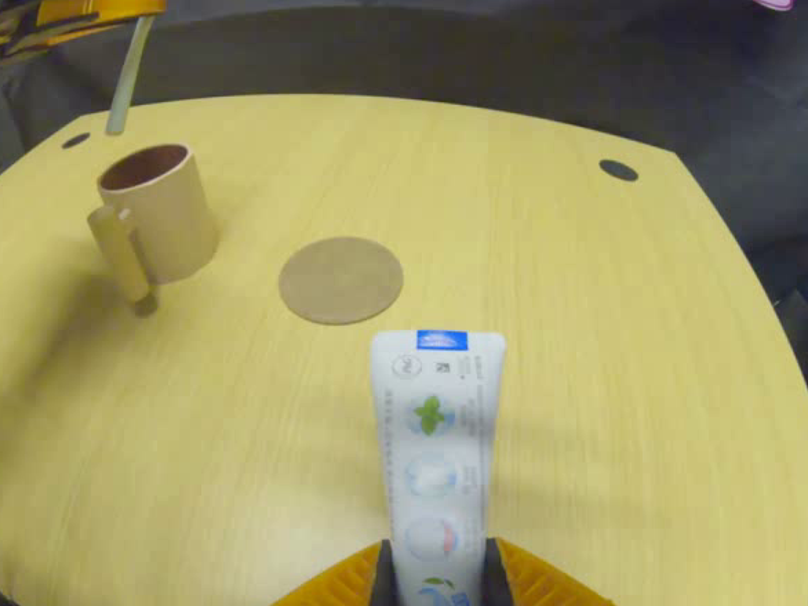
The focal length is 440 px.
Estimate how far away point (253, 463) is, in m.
0.230
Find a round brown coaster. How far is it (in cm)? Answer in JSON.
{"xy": [341, 279], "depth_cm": 32.0}
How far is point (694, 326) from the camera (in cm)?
33.6
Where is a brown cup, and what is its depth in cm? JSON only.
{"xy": [159, 210], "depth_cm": 24.7}
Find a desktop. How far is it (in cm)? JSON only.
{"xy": [182, 438], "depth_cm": 23.2}
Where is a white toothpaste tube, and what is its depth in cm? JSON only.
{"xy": [436, 452], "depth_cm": 11.9}
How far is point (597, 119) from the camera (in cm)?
55.5
